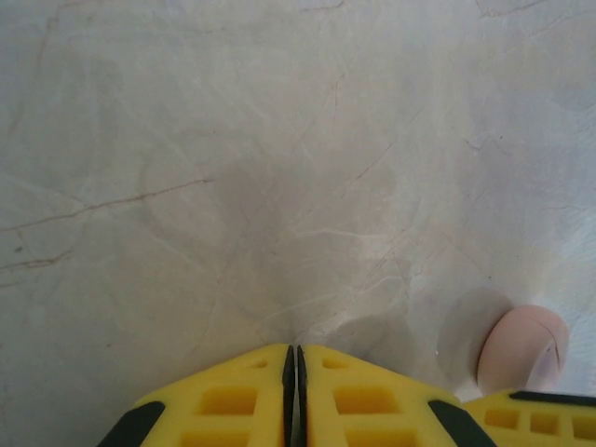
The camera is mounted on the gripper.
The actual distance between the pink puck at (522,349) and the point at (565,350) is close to 1.3 inches.
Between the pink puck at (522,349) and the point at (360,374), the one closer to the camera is the point at (360,374).
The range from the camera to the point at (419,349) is 5.1 inches.
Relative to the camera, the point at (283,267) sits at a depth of 3.4 inches.
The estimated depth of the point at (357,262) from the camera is 3.9 inches.
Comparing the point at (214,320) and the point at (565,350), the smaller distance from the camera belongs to the point at (214,320).
